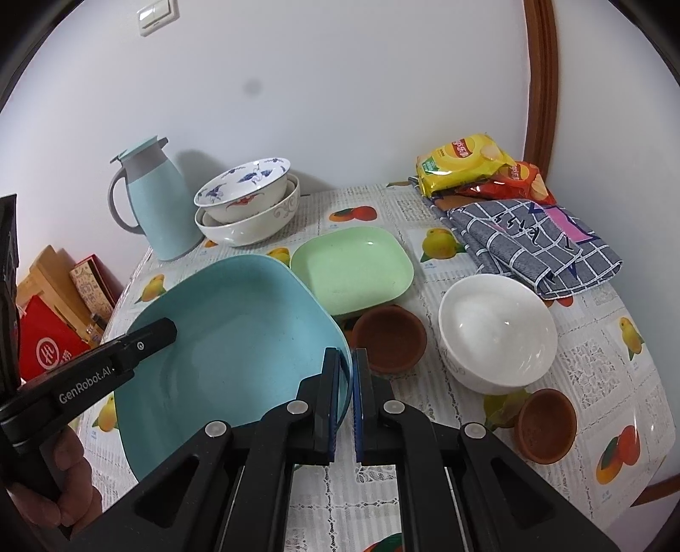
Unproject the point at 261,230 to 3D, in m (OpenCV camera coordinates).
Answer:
(-0.128, -0.090, 0.379)

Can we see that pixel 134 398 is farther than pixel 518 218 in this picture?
No

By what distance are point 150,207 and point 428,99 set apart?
57.8cm

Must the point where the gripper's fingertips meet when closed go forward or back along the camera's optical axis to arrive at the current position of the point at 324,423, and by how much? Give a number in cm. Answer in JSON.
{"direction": "back", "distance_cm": 5.8}

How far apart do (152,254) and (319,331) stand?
540 millimetres

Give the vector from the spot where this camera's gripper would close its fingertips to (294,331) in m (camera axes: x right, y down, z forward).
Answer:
(-0.031, -0.012, 0.020)

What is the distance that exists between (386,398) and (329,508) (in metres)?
0.168

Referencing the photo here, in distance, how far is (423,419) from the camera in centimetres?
6.9

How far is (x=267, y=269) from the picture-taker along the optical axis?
0.538ft

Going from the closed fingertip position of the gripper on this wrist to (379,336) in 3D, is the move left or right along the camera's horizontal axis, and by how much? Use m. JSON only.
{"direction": "right", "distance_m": 0.033}

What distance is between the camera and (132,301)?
367 mm

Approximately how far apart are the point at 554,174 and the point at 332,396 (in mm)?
726

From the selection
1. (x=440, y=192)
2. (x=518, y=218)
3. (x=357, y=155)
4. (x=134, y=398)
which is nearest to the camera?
(x=134, y=398)

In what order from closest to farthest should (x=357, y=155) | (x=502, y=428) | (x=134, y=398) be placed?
(x=134, y=398) → (x=502, y=428) → (x=357, y=155)

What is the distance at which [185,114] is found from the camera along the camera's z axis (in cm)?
36.7

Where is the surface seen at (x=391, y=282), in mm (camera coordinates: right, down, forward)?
(58, -9, 326)

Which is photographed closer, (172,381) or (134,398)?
(134,398)

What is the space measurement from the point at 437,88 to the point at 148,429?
2.153ft

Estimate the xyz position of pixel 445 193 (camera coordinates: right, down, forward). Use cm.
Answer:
(18.8, -18.1, 44.6)

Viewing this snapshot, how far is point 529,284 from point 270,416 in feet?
0.954

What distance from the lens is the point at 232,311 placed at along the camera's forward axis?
170 mm

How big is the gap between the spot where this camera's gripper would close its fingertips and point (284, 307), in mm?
55

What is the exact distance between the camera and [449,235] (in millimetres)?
371

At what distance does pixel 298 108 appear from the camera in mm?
413

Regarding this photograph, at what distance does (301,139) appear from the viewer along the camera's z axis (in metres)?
0.457

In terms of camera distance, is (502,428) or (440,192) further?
(440,192)

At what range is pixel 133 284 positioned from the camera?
403 millimetres
